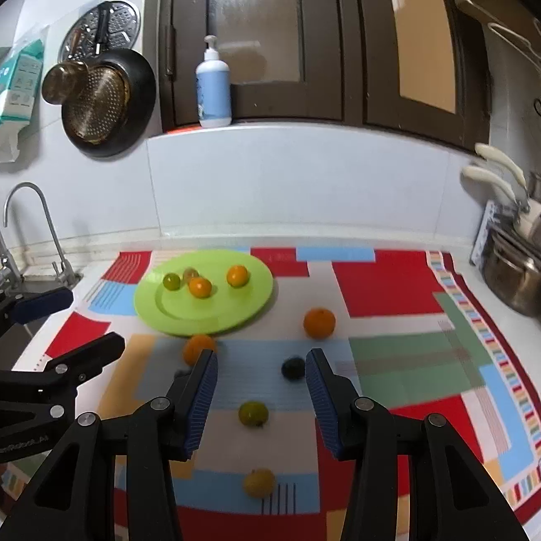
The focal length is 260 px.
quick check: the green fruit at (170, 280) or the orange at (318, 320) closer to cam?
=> orange
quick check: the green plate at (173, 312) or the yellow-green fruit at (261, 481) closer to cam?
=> yellow-green fruit
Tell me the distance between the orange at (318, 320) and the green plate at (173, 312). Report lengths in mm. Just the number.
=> 205
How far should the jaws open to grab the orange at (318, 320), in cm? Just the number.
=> 3.9
